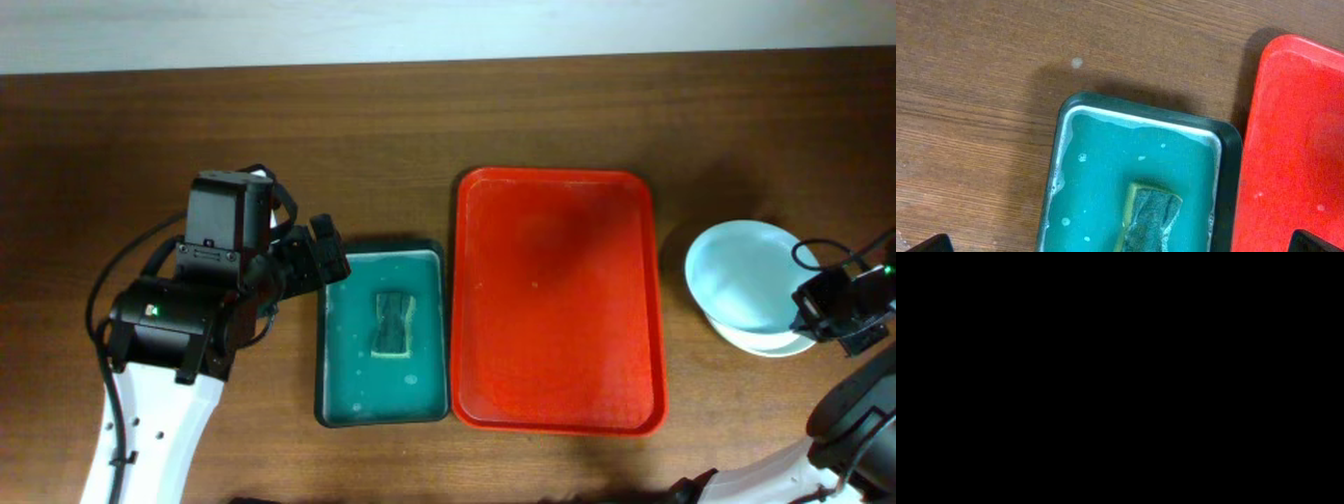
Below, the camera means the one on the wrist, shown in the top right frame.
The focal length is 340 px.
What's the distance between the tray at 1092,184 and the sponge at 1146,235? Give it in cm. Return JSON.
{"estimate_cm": 7.3}
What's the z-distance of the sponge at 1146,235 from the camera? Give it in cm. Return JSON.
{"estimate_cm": 32.7}
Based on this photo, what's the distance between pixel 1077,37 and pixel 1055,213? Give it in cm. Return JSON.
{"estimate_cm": 18.5}
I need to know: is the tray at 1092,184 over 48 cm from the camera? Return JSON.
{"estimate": false}
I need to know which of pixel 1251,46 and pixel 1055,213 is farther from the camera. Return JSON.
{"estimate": "pixel 1251,46"}
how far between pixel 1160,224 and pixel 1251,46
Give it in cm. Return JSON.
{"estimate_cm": 24.4}
